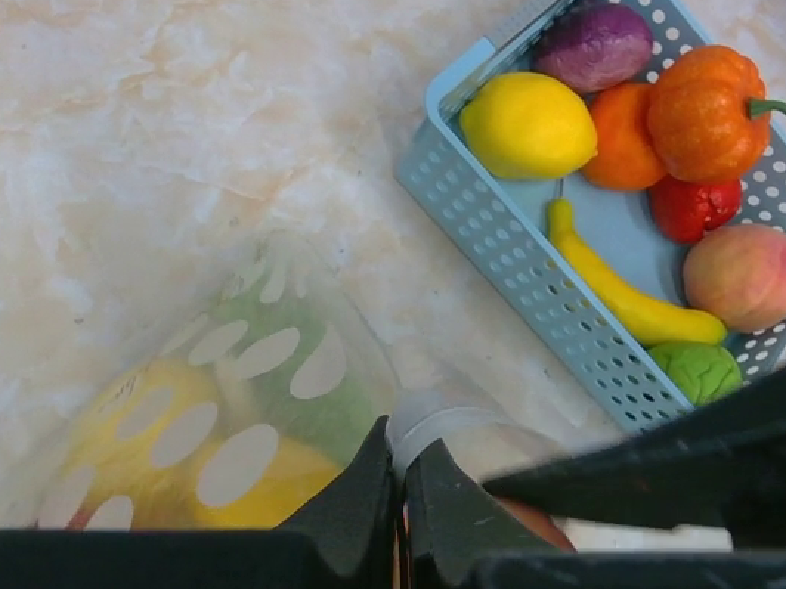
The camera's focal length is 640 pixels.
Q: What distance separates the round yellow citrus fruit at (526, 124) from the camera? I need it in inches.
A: It's 15.5 inches away.
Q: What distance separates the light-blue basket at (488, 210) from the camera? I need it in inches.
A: It's 14.4 inches away.
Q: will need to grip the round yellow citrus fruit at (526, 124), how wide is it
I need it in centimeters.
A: About 8.5 centimeters, judging by the image.
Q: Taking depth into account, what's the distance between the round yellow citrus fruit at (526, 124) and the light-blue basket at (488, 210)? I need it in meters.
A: Approximately 0.070 meters.
